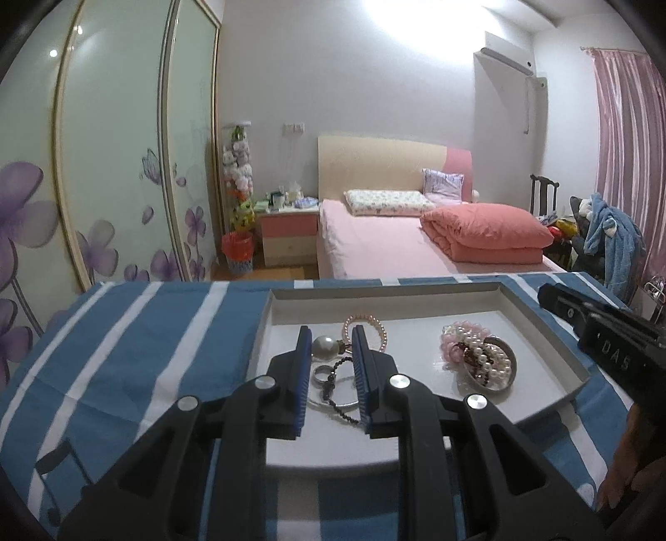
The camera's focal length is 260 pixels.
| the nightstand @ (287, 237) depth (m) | 1.9 |
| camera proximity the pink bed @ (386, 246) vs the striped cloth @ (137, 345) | striped cloth |
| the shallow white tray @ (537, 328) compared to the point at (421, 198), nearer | shallow white tray @ (537, 328) |
